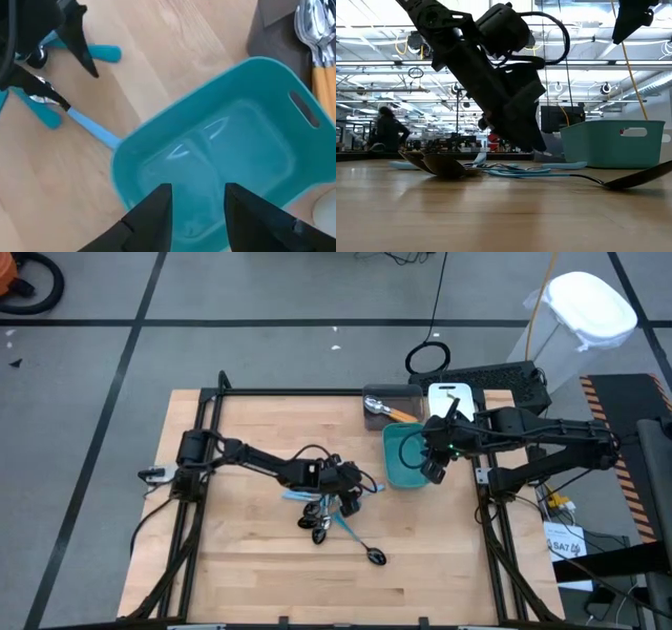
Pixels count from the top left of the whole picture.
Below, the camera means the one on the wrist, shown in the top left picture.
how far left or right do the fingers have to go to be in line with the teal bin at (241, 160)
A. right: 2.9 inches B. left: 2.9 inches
A

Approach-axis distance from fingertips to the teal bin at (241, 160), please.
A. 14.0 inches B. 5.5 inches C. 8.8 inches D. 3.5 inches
C

